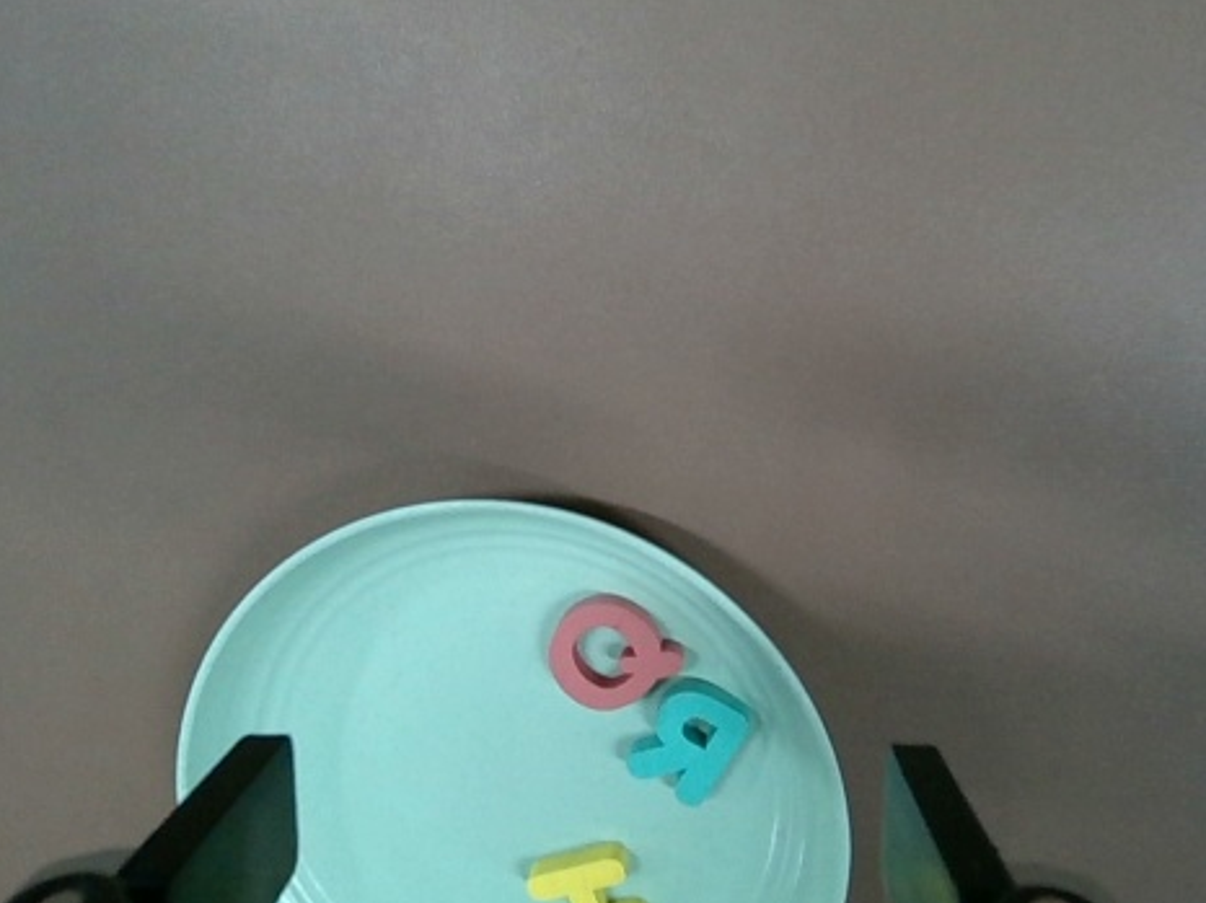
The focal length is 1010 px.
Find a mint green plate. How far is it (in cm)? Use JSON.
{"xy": [392, 648], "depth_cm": 30.6}
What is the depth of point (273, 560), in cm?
31.0
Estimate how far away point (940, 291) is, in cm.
27.1
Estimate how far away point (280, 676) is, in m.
0.31
